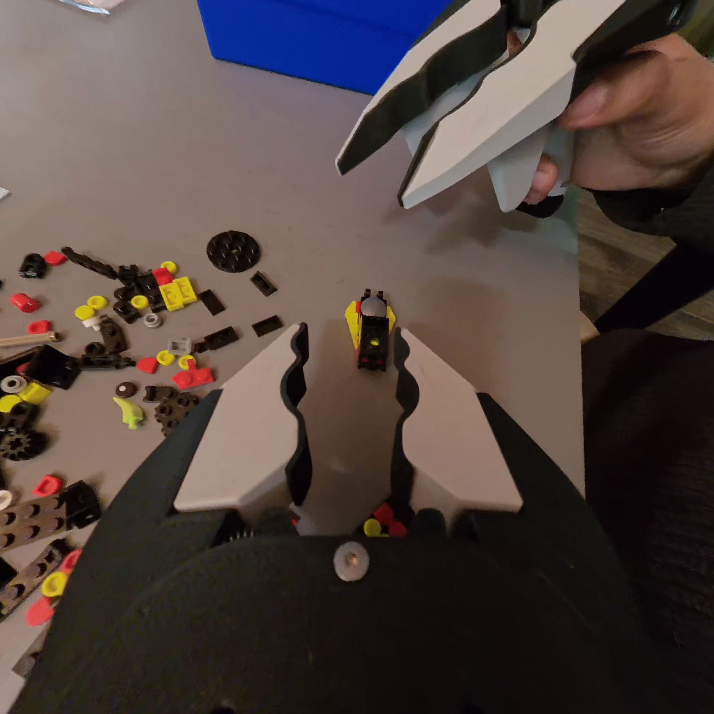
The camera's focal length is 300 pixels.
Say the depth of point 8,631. Approx. 4.3 inches.
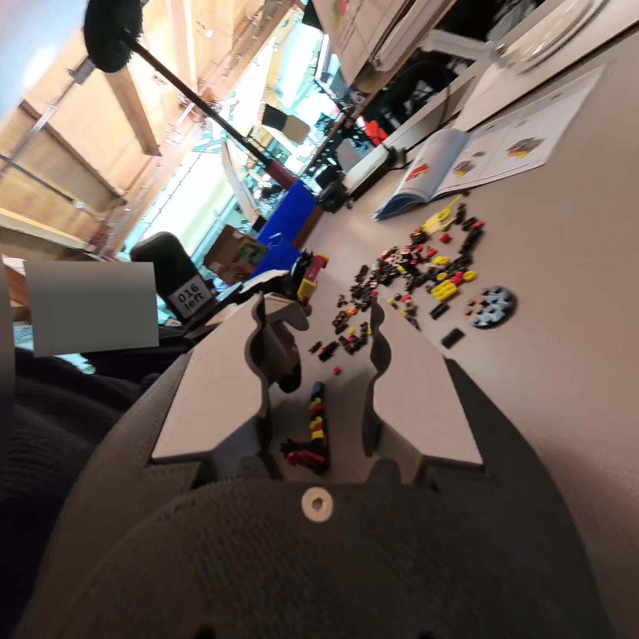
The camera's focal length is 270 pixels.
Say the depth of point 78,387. Approx. 12.1 inches.
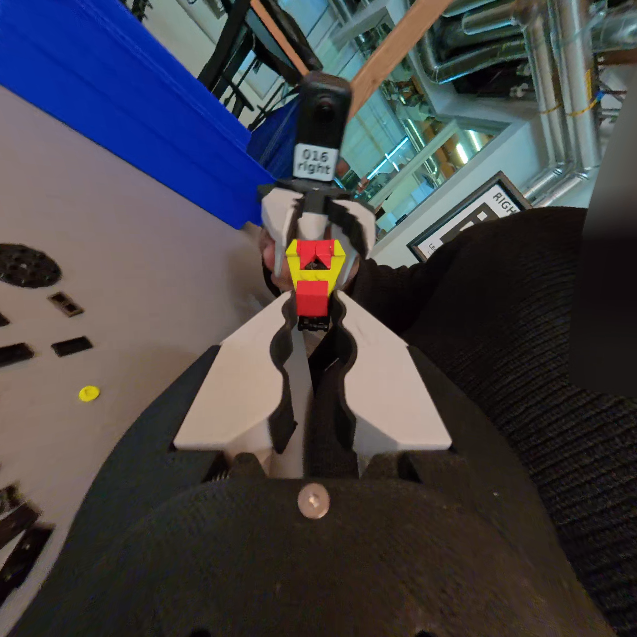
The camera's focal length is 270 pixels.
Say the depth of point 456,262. Approx. 11.6 inches.
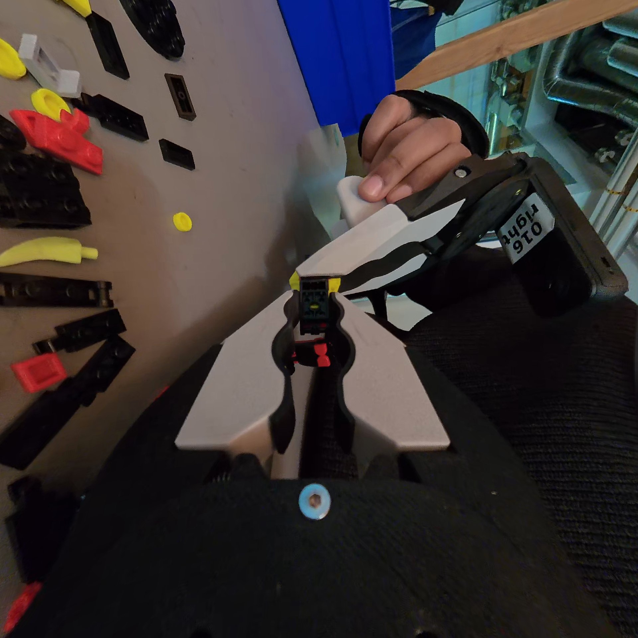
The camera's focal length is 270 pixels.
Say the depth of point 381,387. Approx. 3.1 inches.
